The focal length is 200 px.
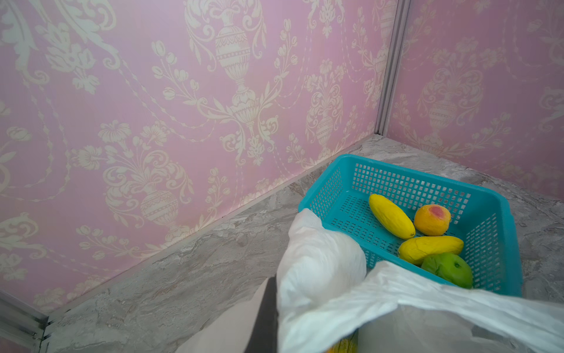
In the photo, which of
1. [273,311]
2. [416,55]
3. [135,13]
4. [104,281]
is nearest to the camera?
[273,311]

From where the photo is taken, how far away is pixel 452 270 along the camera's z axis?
34.6 centimetres

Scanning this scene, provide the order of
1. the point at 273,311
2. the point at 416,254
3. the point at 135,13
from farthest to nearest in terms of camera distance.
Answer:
the point at 416,254 → the point at 135,13 → the point at 273,311

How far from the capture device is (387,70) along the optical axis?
79.0 centimetres

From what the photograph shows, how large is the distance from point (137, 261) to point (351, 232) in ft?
1.908

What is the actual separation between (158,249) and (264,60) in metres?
0.563

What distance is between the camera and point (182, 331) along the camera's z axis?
38.8 cm

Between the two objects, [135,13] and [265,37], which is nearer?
[135,13]

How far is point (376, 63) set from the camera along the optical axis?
29.28 inches

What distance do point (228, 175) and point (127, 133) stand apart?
0.257m

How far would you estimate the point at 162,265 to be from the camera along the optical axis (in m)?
0.507

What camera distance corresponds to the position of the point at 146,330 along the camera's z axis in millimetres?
398

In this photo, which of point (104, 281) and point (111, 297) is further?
point (104, 281)

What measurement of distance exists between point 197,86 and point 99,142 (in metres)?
0.220

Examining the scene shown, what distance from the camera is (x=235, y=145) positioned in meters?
0.560

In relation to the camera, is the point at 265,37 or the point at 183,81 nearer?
the point at 183,81

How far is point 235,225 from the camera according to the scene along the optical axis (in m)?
0.583

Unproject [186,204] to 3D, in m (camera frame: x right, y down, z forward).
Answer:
(-0.260, 0.078, 0.548)

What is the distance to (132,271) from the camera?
0.504 meters

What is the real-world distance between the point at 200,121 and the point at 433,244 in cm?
57.9

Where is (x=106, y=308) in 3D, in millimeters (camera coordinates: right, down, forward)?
(-389, 282, 441)

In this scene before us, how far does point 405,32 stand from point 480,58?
245 millimetres

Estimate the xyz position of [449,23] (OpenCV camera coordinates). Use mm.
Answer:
(519, -431, 604)
